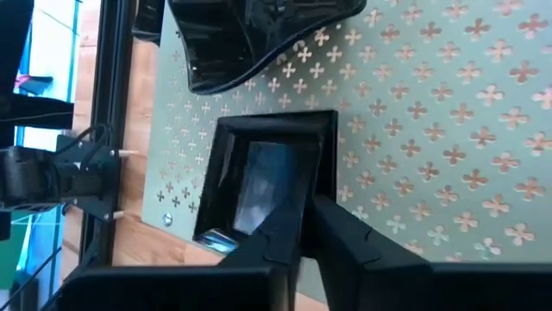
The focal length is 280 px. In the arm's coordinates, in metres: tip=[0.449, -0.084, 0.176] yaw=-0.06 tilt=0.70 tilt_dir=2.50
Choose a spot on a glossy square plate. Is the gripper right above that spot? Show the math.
Glossy square plate: at (268, 176)
Where the gripper would land: (339, 195)
Offset right in the picture ≈ -0.026 m
Offset up in the picture ≈ 0.009 m
Picture right, in the arm's axes = (cos(yaw), sin(yaw)) = (cos(-0.06), sin(-0.06)) = (0.998, -0.060)
Picture up, in the arm's axes = (-sin(yaw), cos(yaw)) = (0.060, 0.998)
Move = offset right × picture right + offset up × picture up = -0.026 × (0.998, -0.060) + 0.009 × (0.060, 0.998) = (-0.025, 0.011) m
New position = tip + move = (0.449, -0.084) + (-0.025, 0.011) = (0.424, -0.073) m
Distance to move = √((-0.025)² + 0.011²) = 0.027 m
Lined up (within 0.02 m)? 0.027 ≥ 0.02, so no
